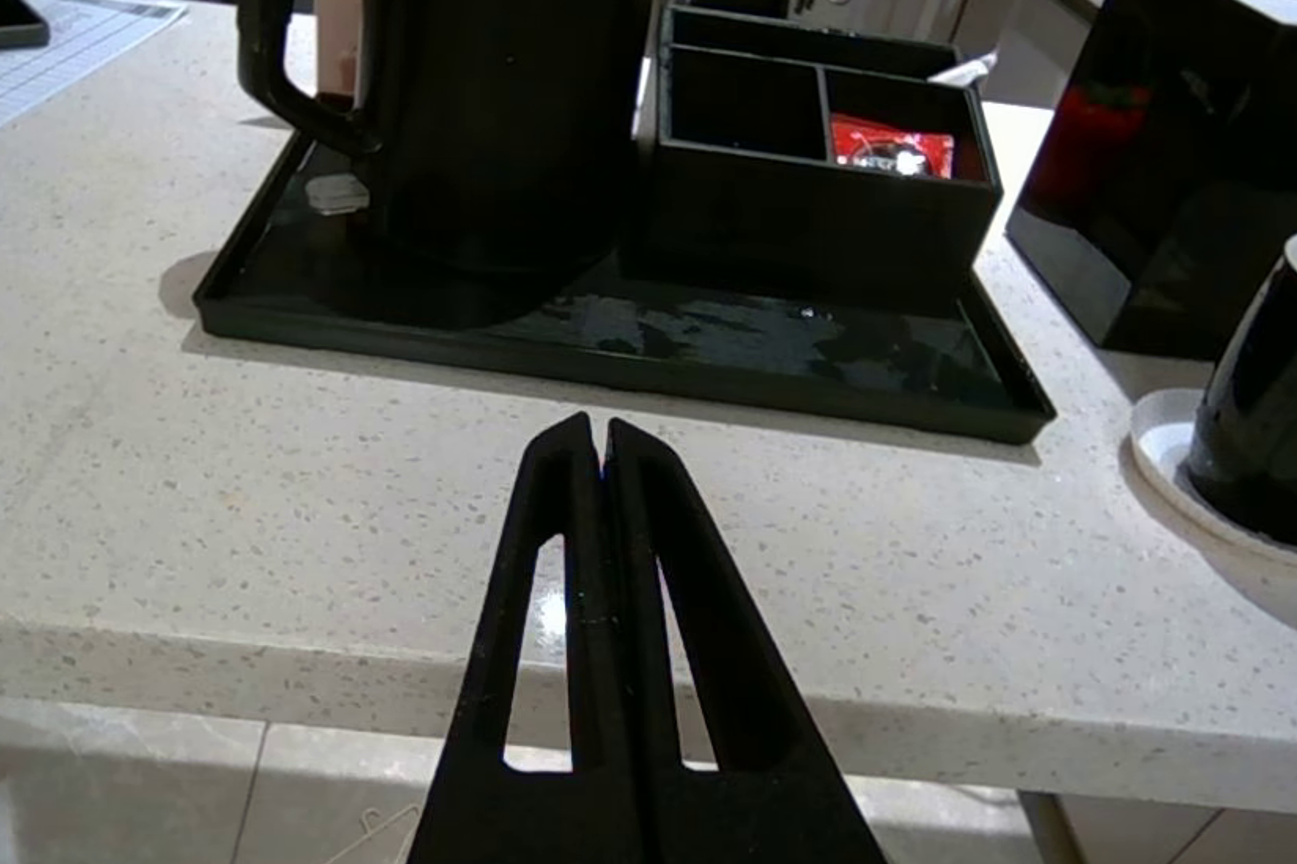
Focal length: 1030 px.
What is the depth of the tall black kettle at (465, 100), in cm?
44.8
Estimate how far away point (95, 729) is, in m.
1.297
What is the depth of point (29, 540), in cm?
32.0
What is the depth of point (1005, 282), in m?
0.545
